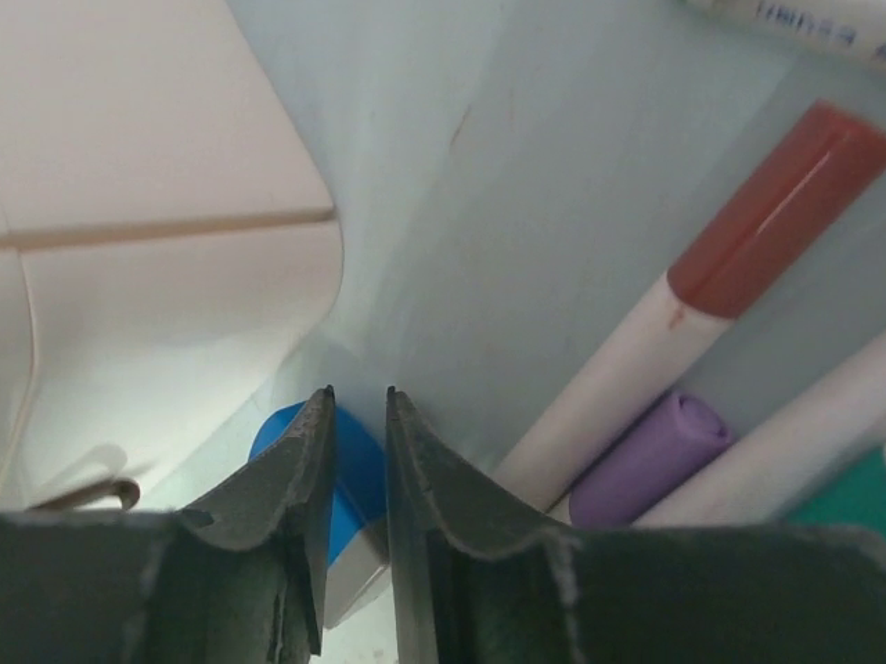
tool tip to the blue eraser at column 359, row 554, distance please Distance is 0.037 m.
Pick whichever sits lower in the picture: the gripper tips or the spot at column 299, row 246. The gripper tips are lower in the picture.
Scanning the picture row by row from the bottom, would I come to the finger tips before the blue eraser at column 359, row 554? No.
